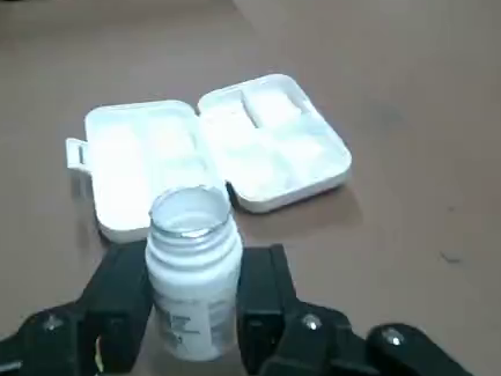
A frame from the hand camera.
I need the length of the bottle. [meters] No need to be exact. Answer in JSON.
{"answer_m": 0.05}

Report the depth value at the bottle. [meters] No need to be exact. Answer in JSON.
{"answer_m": 0.12}

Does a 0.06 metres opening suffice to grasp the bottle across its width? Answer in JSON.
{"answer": true}

